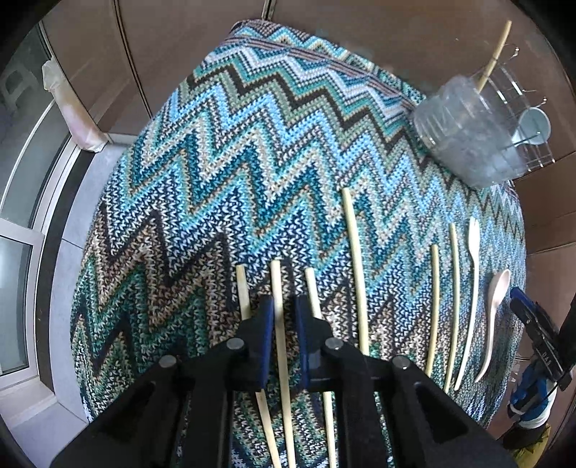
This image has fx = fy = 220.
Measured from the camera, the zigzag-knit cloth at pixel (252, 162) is 13.8cm away.
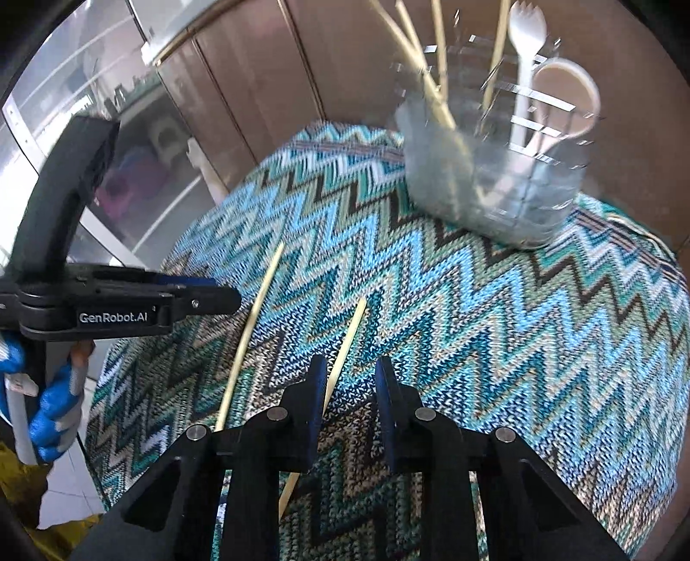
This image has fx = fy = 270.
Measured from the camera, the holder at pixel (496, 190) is 15.4cm away.
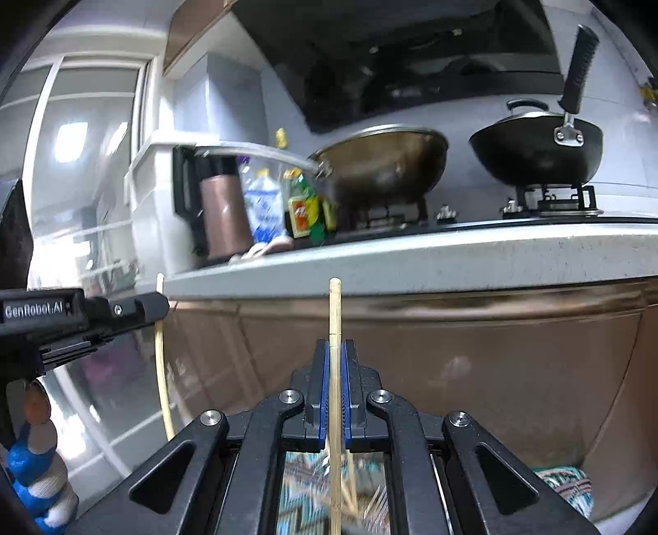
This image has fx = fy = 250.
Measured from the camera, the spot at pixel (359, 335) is 28.0cm away.
